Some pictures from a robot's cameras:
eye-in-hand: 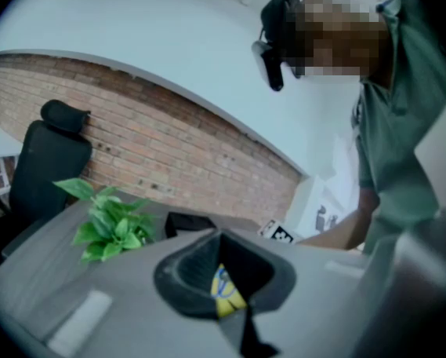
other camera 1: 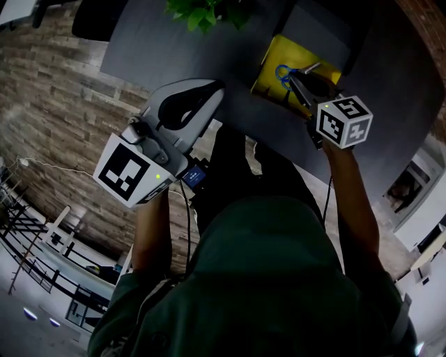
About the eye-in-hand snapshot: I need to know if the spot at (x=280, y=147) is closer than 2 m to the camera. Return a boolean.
True
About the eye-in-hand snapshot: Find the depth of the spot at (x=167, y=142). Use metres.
0.643 m.
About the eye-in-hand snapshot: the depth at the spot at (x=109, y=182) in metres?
0.525 m.
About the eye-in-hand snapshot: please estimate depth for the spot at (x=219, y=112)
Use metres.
0.644 m.
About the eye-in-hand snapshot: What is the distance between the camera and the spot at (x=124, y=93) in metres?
0.457 m.
